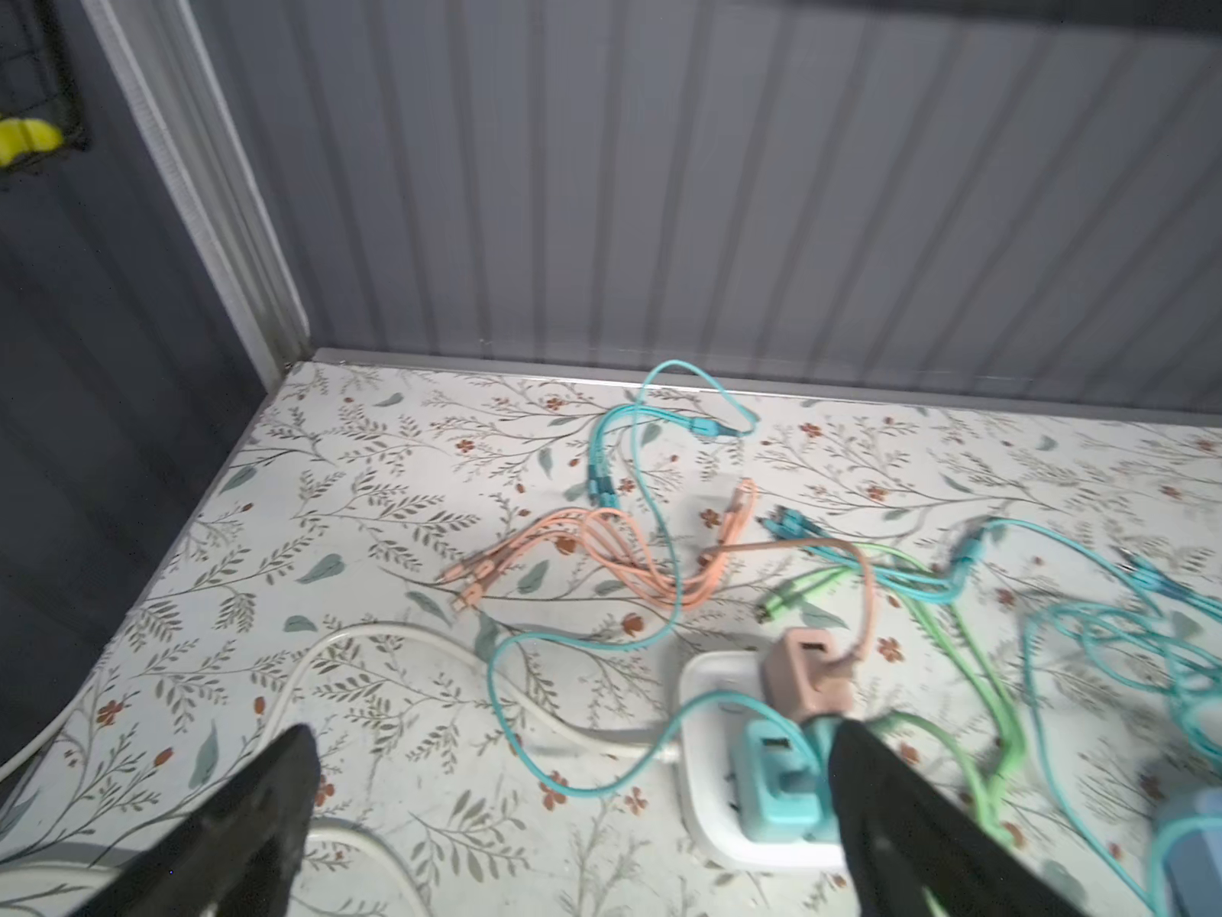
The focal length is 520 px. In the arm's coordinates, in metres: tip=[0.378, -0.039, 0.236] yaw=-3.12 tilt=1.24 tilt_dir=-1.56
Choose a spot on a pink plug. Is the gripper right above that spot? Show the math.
Pink plug: at (809, 675)
Where the gripper would land: (557, 908)
Gap right in the image ≈ 0.123 m
Gap up in the image ≈ 0.075 m
Image right, in the arm's axes = (cos(yaw), sin(yaw)) = (cos(-3.12), sin(-3.12)) = (-1.000, -0.022)
Image up, in the arm's axes = (-sin(yaw), cos(yaw)) = (0.022, -1.000)
Move = gap right × image right + gap up × image up = 0.123 × (-1.000, -0.022) + 0.075 × (0.022, -1.000) = (-0.121, -0.078) m
Goal = tip + move = (0.378, -0.039) + (-0.121, -0.078) = (0.257, -0.117) m
Distance to move = √((-0.121)² + (-0.078)²) = 0.144 m
Lined up (within 0.02 m)? 0.144 ≥ 0.02, so no
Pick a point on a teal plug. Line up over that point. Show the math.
Teal plug: at (774, 766)
Where the gripper would land: (557, 908)
Gap right in the image ≈ 0.095 m
Gap up in the image ≈ 0.038 m
Image right, in the arm's axes = (cos(yaw), sin(yaw)) = (cos(-3.12), sin(-3.12)) = (-1.000, -0.022)
Image up, in the arm's axes = (-sin(yaw), cos(yaw)) = (0.022, -1.000)
Move = gap right × image right + gap up × image up = 0.095 × (-1.000, -0.022) + 0.038 × (0.022, -1.000) = (-0.094, -0.040) m
Goal = tip + move = (0.378, -0.039) + (-0.094, -0.040) = (0.284, -0.079) m
Distance to move = √((-0.094)² + (-0.040)²) = 0.102 m
Lined up to begin with (within 0.02 m)? 0.102 ≥ 0.02, so no
